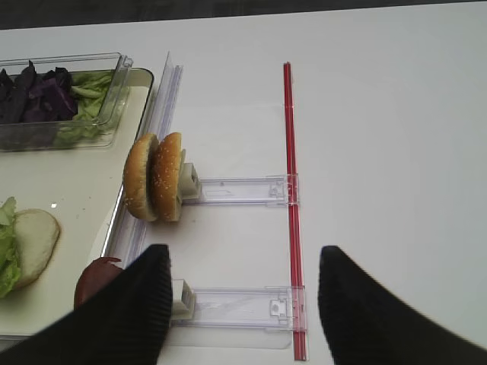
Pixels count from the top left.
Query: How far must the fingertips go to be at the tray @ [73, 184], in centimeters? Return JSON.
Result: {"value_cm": 38.2}
